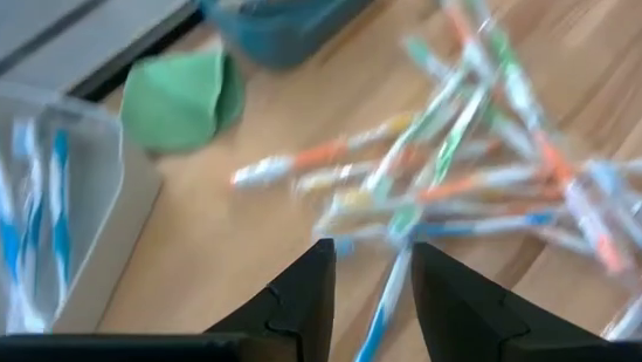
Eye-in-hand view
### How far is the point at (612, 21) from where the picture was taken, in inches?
15.2

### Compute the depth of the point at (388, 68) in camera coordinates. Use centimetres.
38.3

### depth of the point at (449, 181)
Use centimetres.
30.7

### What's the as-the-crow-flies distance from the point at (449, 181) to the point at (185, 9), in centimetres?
32.4

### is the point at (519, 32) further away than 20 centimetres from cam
Yep.

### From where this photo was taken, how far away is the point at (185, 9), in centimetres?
41.0

